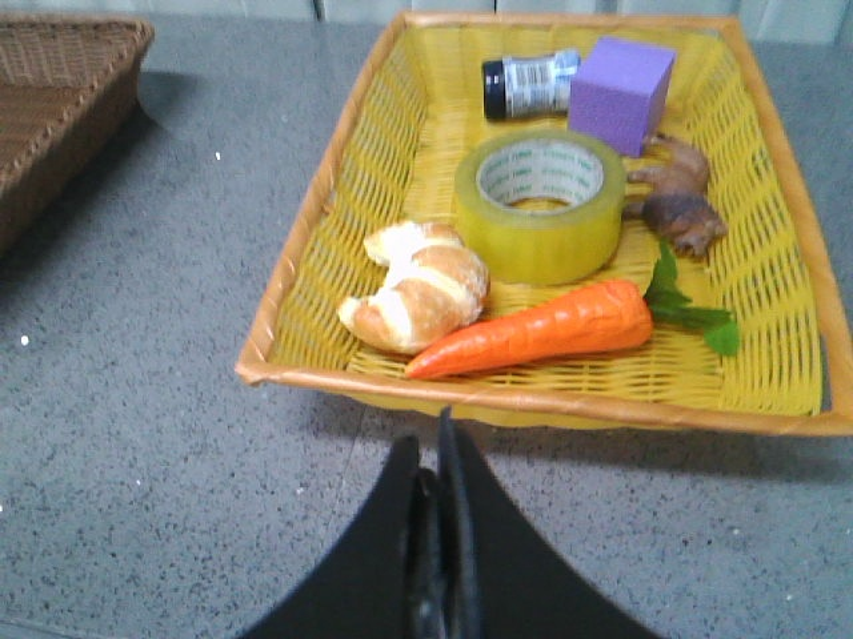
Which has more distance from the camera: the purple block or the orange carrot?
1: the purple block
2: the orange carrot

1

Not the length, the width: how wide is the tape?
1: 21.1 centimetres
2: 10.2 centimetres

2

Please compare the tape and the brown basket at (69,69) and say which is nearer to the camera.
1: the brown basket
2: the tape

2

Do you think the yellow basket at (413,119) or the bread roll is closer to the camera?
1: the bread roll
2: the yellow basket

1

